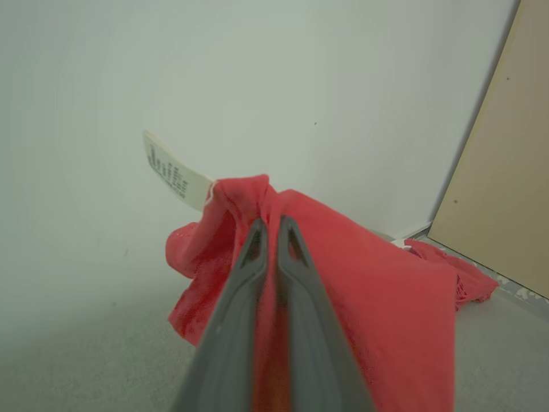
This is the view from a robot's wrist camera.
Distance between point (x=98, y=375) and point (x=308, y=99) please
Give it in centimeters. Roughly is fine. 55cm
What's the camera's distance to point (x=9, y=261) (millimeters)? 344mm
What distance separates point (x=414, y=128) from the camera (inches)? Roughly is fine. 35in
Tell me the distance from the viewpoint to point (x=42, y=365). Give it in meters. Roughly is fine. 0.25m
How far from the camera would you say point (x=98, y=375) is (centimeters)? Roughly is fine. 24cm
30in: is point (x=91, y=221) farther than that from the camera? Nope
